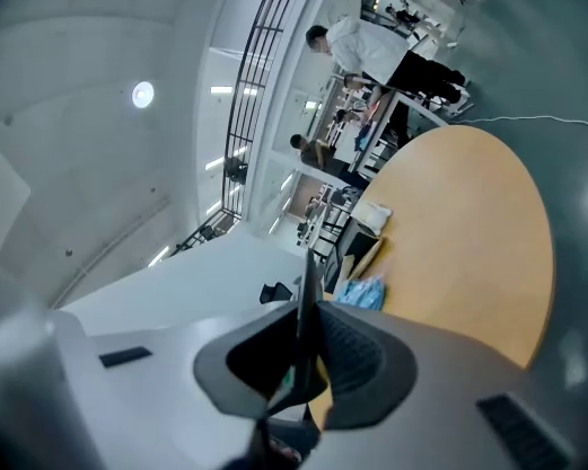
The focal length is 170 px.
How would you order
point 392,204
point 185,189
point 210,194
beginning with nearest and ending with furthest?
point 392,204 → point 185,189 → point 210,194

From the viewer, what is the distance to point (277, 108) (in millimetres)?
2983

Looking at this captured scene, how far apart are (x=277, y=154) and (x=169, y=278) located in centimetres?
317.0

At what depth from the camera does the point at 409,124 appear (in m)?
1.761

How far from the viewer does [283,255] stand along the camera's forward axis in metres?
2.969

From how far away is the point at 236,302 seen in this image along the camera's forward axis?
83.17 inches

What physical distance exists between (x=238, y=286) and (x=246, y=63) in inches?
167.49

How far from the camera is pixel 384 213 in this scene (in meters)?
0.505

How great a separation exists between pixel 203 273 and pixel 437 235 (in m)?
2.535

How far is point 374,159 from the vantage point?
2.584 metres

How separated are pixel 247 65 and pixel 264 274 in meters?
4.134

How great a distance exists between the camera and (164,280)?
6.319 ft

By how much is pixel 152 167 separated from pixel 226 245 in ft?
10.271

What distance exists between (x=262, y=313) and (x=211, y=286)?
240.6 cm

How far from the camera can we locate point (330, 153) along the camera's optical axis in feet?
6.210

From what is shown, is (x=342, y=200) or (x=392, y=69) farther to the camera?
(x=342, y=200)

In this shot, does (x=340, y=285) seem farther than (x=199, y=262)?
No

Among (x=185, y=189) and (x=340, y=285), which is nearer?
(x=340, y=285)

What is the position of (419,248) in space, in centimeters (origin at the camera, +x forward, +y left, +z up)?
(31.8, -27.0, -3.4)

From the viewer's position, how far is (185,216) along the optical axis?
203.24 inches

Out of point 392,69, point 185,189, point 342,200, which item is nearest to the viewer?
point 392,69

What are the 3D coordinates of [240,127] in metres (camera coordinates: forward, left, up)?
(3.578, 1.319, 2.555)

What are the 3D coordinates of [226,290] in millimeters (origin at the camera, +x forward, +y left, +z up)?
(2185, 902, -744)
